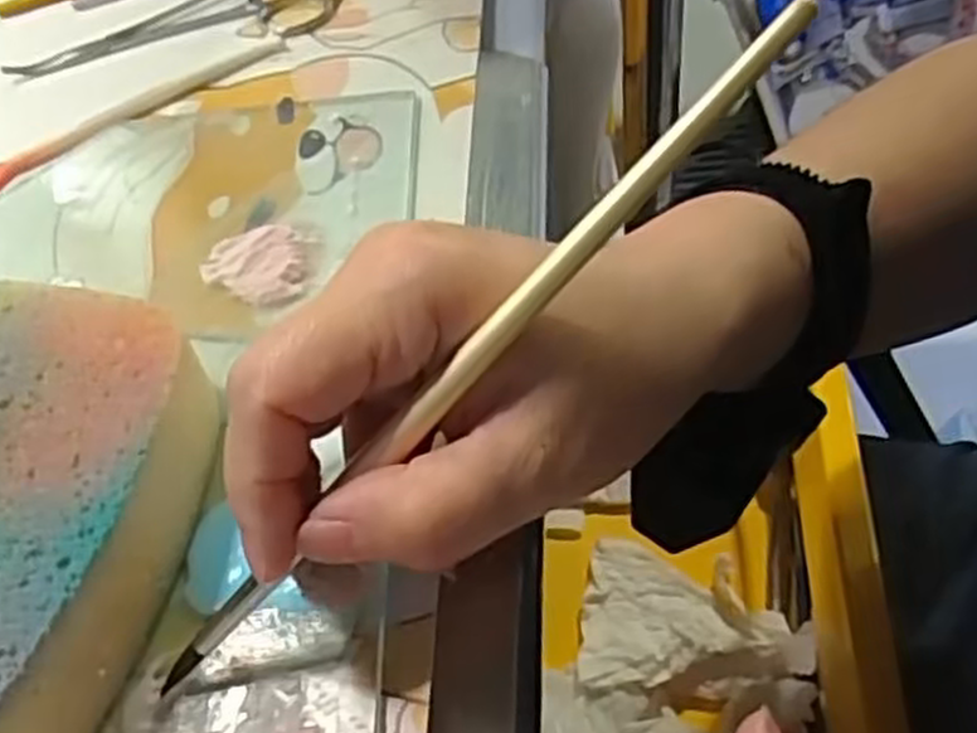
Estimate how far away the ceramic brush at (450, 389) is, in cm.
19.6
